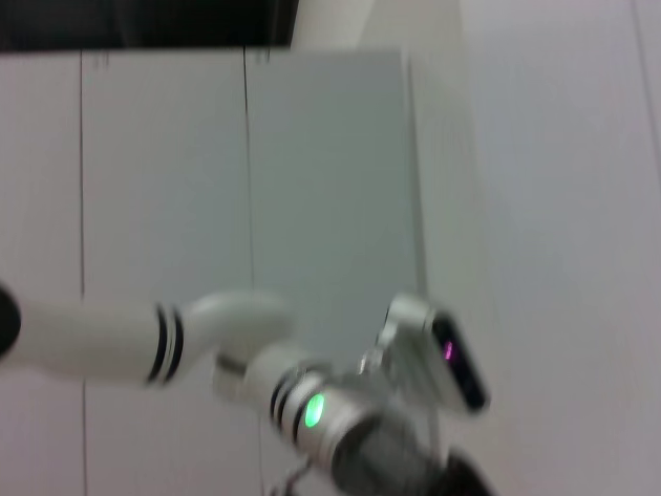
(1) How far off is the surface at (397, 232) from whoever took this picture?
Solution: That's 1.39 metres.
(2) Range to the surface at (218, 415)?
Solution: Roughly 1.30 metres.
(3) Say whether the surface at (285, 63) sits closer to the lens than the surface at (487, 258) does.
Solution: No
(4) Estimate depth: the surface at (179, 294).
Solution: Roughly 1.33 metres from the viewpoint.
